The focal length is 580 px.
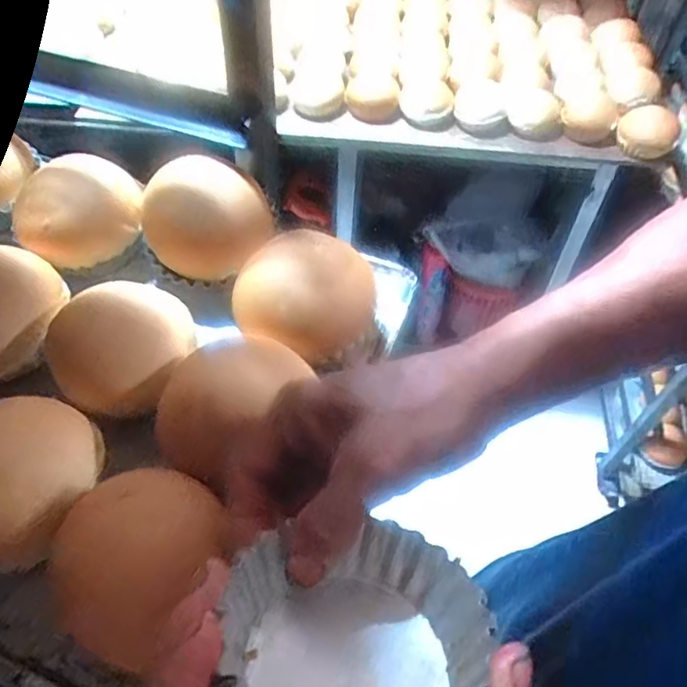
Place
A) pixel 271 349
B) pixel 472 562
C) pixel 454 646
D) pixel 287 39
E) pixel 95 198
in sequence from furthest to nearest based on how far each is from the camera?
pixel 472 562 > pixel 287 39 > pixel 95 198 > pixel 271 349 > pixel 454 646

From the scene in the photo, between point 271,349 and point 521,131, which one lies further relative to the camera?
point 521,131

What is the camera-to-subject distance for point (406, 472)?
236 millimetres

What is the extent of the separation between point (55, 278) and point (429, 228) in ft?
3.242

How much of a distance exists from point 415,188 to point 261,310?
3.030 feet

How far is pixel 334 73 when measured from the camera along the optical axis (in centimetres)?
104.3

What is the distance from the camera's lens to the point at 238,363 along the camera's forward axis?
12.57 inches

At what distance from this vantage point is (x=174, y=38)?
1.202m

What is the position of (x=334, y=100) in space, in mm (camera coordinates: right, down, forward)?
(-16, -420, 1002)

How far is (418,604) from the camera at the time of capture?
0.249m

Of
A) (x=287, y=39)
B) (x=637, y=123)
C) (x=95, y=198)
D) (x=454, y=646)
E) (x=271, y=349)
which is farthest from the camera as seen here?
(x=287, y=39)

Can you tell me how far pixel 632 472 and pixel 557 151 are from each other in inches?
28.19

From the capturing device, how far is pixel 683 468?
4.002ft

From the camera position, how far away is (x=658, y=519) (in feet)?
0.916

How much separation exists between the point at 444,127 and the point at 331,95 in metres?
0.212

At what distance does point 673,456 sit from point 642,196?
21.57 inches

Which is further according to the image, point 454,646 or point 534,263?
point 534,263

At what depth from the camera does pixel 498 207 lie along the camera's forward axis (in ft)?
3.974

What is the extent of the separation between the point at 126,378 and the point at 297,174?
91.1cm

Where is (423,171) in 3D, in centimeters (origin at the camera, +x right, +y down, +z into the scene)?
(15.8, -33.9, 114.8)

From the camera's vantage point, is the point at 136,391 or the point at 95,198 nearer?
the point at 136,391

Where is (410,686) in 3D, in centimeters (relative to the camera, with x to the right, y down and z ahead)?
(2.5, 12.9, 21.8)

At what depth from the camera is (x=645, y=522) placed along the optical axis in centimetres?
29.2
